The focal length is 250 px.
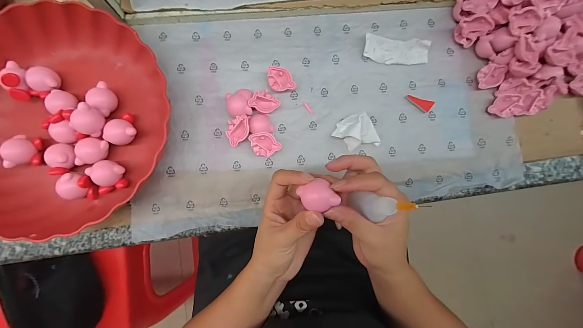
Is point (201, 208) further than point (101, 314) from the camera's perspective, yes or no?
No

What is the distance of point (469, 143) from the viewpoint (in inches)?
12.54

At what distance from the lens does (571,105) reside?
332 millimetres

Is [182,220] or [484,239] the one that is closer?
[182,220]

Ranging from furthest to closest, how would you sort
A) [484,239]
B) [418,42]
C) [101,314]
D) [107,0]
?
[484,239] > [101,314] > [418,42] > [107,0]

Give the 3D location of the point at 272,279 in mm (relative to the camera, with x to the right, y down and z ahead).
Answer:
(-18, 114, 249)

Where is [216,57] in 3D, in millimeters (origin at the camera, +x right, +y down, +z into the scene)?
(-94, -134, 316)

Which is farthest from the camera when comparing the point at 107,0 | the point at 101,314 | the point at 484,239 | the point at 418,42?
the point at 484,239

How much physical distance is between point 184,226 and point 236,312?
0.112 meters

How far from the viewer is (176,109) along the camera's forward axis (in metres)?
0.302

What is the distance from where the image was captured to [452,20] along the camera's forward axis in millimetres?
336

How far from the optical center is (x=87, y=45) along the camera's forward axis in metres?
0.304

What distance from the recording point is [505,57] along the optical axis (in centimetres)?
31.1

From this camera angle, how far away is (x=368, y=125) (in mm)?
309

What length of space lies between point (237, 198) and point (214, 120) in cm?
9.8

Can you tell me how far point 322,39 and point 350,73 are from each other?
56mm

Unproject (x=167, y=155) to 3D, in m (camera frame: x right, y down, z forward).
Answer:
(-0.146, -0.010, 0.298)

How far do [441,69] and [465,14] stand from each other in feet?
0.243

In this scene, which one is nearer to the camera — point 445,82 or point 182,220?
point 182,220

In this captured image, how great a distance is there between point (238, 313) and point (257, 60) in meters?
0.294

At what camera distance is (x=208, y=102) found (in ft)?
1.010

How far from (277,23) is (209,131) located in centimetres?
16.4

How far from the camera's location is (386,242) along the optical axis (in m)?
0.222
